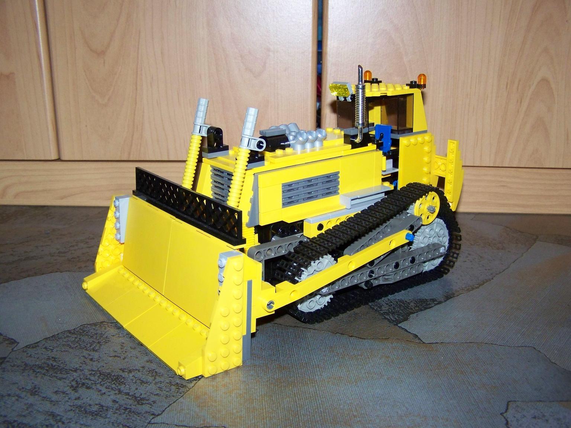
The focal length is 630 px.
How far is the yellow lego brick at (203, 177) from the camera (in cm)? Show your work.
Edges: (208, 163), (202, 194)
True size ≈ 2.1 cm
Apparent size = √((208 − 202)² + (194 − 163)²) = 32 px
Depth = focal length × true size / apparent size = 630 × 2.1 / 32 = 41.3 cm
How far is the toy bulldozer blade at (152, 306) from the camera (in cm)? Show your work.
Edges: (82, 282), (242, 345)
True size ≈ 10.6 cm
Apparent size = √((242 − 82)² + (345 − 282)²) = 172 px
Depth = focal length × true size / apparent size = 630 × 10.6 / 172 = 38.8 cm
